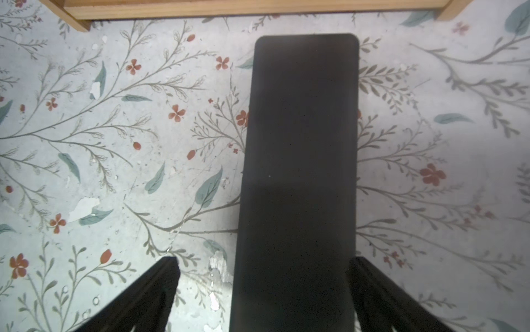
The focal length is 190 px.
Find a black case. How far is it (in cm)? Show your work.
Position in the image: (295, 251)
Edges: (242, 182), (355, 184)
Size in pixels = √((355 - 242)² + (184 - 182)²) = 113 px
Physical size ≈ 7.6 cm
Distance from the camera = focal length × physical size / size in pixels = 190 × 7.6 / 113 = 12.8 cm
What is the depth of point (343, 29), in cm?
14.8
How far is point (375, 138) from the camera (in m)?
0.13
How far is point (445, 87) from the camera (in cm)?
13.3
